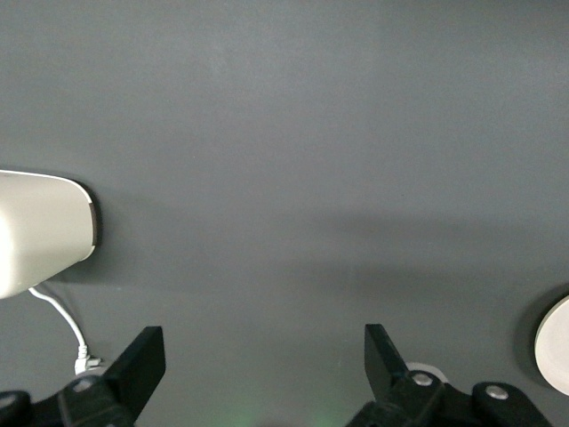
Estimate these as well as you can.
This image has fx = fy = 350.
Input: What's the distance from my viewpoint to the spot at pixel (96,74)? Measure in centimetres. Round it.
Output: Maybe 49cm.
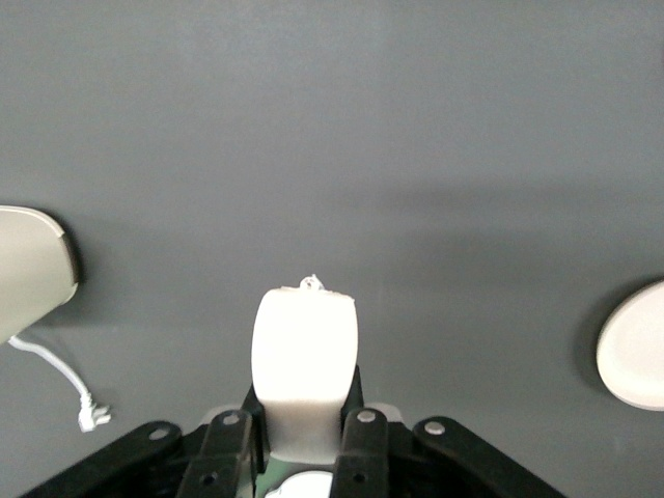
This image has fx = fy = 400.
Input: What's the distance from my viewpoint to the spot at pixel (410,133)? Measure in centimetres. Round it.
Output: Maybe 45cm.
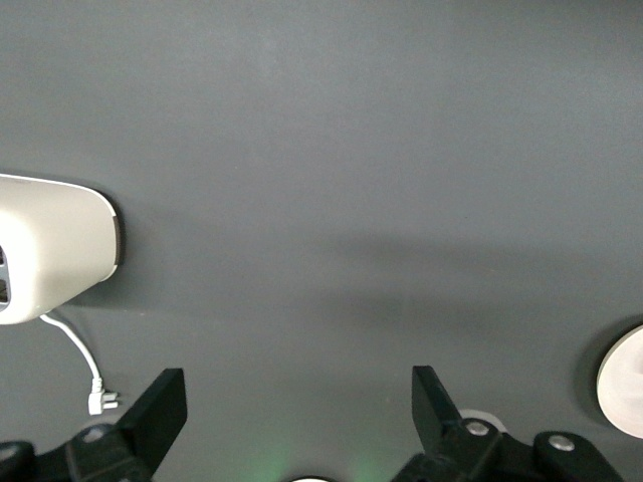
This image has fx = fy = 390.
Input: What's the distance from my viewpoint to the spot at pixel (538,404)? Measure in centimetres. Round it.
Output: Maybe 58cm.
